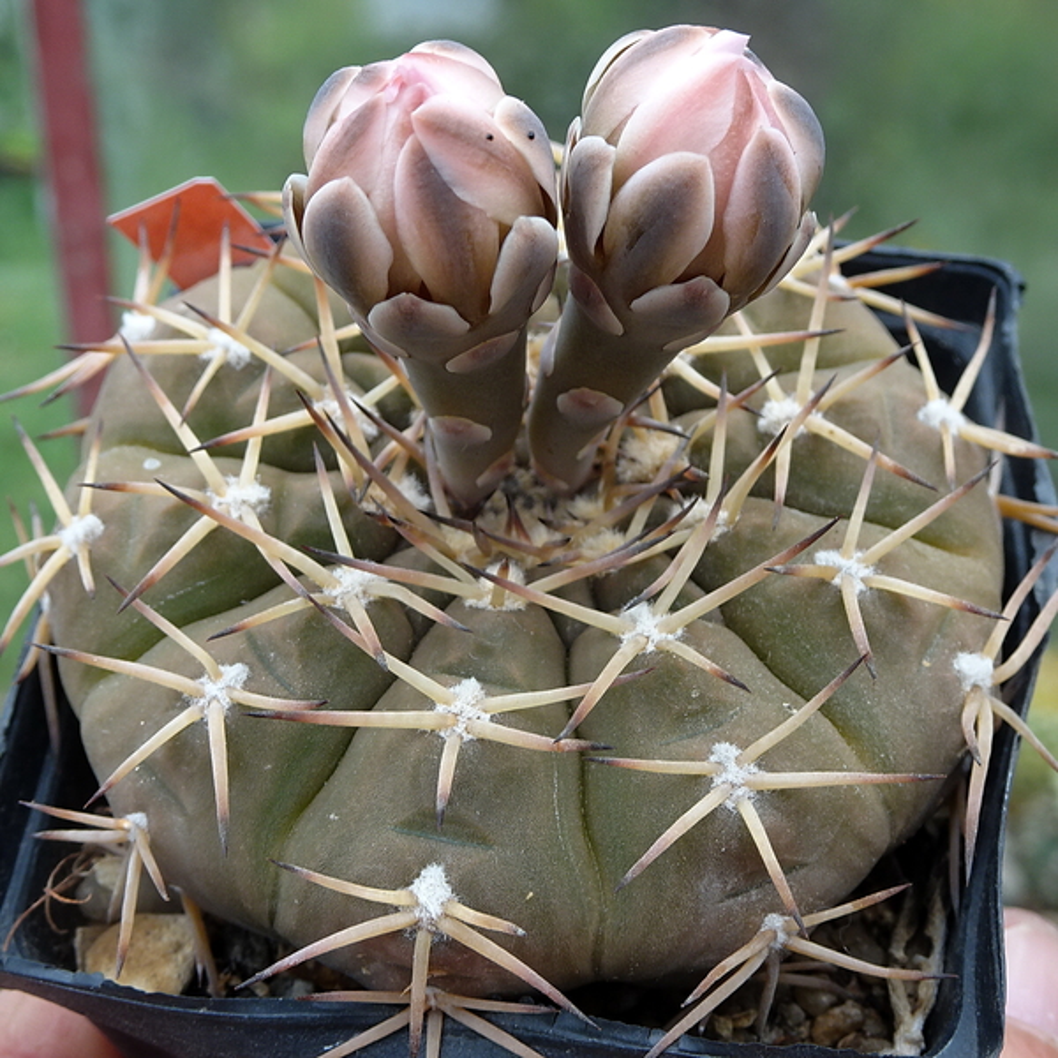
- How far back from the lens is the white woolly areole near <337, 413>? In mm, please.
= 139
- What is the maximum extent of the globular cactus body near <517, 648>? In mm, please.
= 68
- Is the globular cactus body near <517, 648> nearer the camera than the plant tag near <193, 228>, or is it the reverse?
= globular cactus body
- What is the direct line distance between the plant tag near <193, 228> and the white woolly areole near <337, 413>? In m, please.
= 0.033
